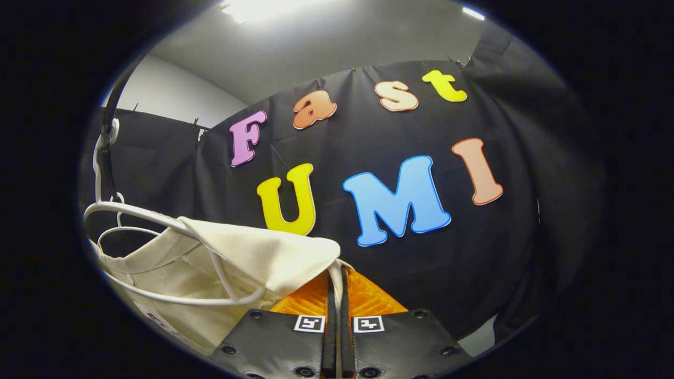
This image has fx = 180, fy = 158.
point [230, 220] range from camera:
69 cm
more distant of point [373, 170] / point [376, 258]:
point [373, 170]
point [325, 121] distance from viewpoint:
72 cm
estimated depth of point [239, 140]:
83 cm
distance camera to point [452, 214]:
49 cm
